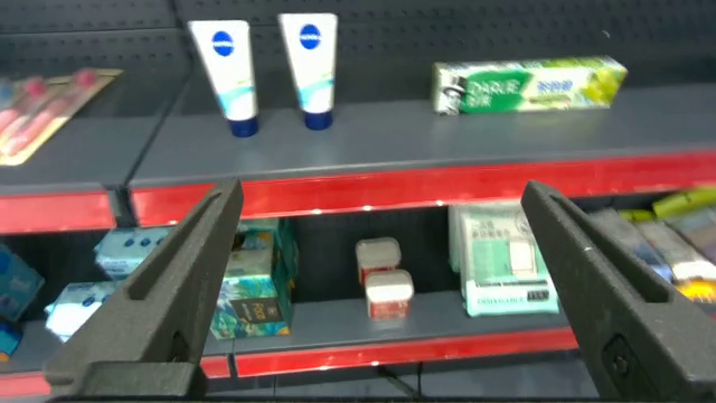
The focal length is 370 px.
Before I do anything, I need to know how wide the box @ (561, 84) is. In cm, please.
~5.8cm
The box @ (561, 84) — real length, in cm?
~22.5cm
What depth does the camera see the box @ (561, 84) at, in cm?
~43.9cm
